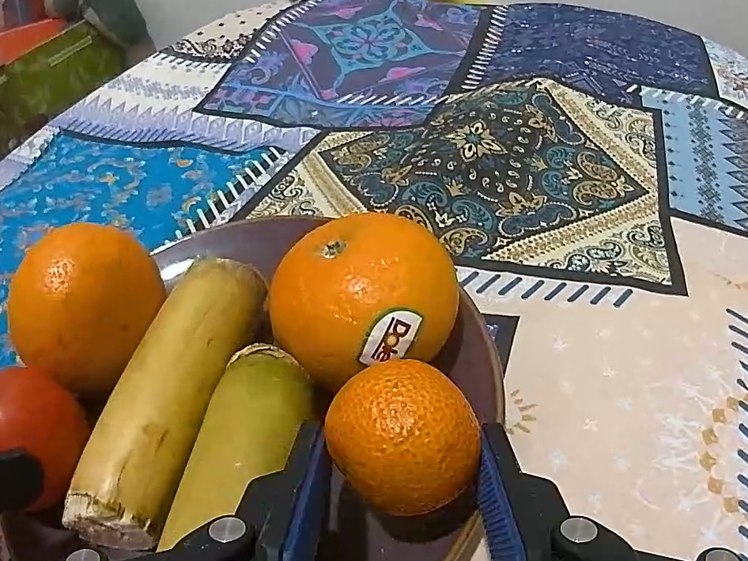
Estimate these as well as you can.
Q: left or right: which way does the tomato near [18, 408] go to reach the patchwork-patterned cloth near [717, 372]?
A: right
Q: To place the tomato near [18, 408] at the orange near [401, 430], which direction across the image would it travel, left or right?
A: right
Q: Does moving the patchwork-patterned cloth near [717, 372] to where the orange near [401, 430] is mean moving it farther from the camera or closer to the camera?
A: closer
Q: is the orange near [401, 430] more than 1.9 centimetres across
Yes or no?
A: yes
